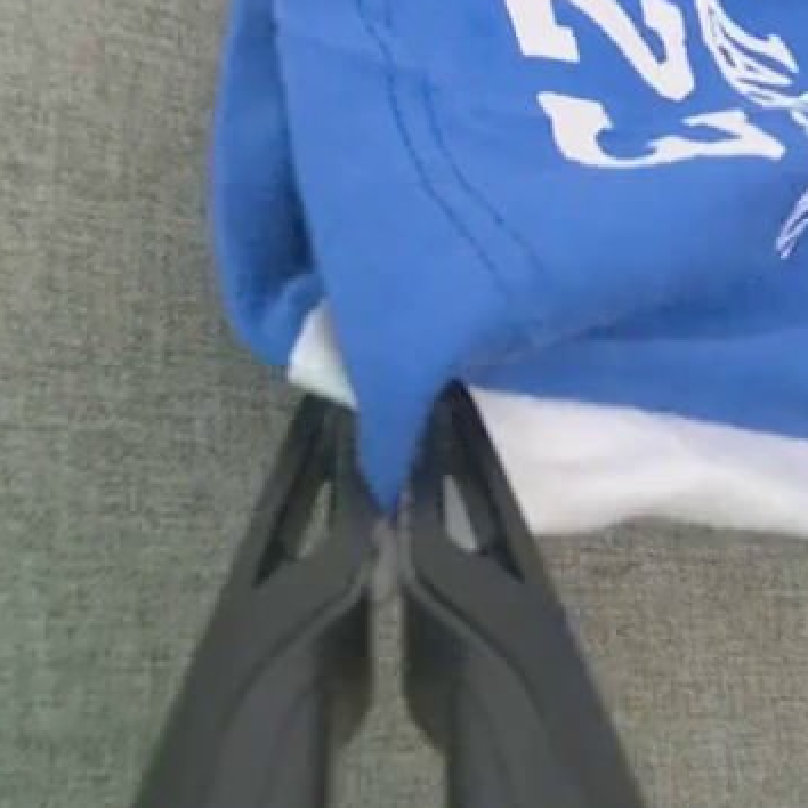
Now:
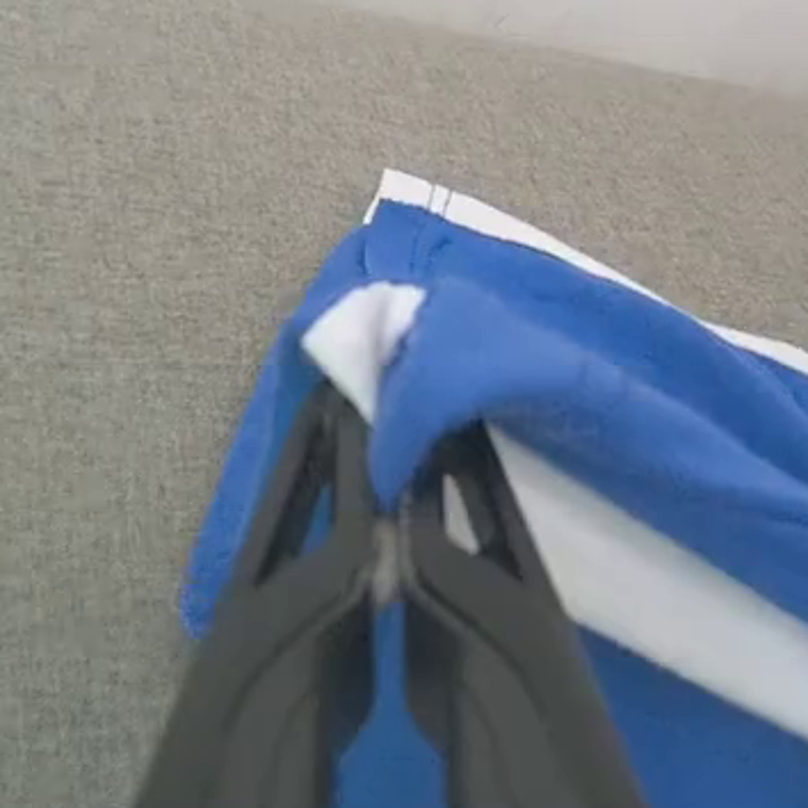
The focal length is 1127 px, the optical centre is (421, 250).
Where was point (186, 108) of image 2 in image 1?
out of view
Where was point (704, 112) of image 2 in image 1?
out of view
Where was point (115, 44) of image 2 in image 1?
out of view
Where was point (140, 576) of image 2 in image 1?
out of view
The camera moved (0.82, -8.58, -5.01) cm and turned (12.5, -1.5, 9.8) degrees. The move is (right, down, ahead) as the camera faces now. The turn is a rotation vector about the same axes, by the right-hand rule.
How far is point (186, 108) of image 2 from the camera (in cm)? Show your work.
Same point in image 1: out of view, so can't triangulate
Depth ≈ 32.4 cm
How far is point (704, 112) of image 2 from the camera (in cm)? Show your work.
Same point in image 1: out of view, so can't triangulate
Depth ≈ 44.5 cm
